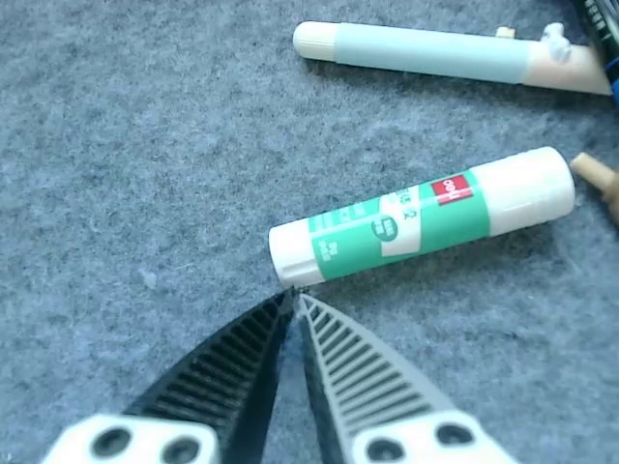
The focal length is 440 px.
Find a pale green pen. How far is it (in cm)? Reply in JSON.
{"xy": [450, 55], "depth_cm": 14.9}
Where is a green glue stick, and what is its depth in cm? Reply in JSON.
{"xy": [421, 217], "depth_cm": 13.7}
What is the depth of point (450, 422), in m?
0.080
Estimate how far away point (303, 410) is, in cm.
14.9
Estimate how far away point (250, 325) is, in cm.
12.1
